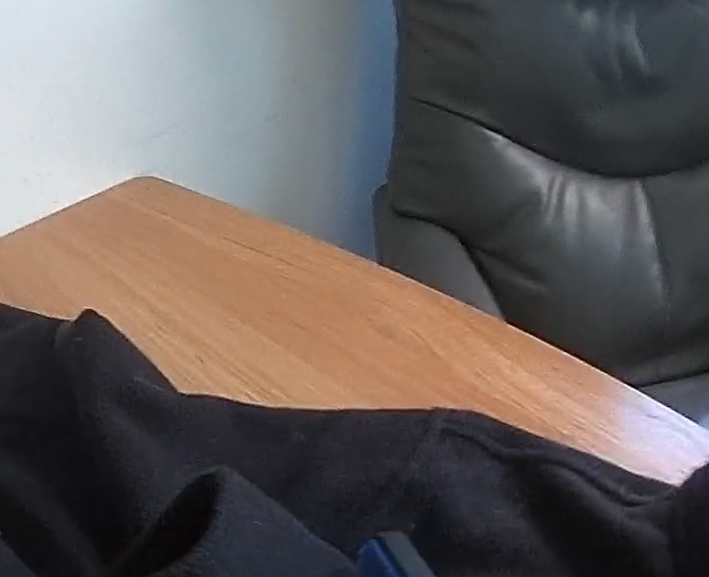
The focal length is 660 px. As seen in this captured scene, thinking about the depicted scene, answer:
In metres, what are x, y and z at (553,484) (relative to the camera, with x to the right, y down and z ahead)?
(0.097, 0.086, 0.290)

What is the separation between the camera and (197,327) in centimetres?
45.0

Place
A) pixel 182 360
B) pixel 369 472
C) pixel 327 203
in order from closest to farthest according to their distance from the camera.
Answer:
pixel 369 472
pixel 182 360
pixel 327 203

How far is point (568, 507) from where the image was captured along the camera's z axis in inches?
11.13

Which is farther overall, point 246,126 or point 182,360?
point 246,126

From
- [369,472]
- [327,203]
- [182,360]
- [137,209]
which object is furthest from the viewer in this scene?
[327,203]

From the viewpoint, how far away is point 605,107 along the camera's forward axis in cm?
78.1

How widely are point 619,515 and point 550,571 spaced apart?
0.132 ft

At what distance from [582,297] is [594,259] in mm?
49

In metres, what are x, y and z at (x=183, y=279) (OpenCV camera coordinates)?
(-0.134, -0.008, 0.506)

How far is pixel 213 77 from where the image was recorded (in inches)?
28.84

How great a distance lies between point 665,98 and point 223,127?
0.583 meters

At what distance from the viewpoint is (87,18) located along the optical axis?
0.605 meters

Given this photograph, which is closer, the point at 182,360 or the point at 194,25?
the point at 182,360

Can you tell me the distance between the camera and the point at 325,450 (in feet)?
1.033

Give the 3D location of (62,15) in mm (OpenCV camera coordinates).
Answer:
(-276, -288, 585)

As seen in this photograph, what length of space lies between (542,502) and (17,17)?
610mm

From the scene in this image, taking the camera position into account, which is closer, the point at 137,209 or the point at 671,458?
the point at 671,458

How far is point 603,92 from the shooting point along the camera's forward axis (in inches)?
30.52

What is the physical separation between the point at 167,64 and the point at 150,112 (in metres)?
0.059

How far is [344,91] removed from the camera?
0.875 meters

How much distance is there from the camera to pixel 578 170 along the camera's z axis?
31.74 inches

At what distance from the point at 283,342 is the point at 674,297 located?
2.039ft
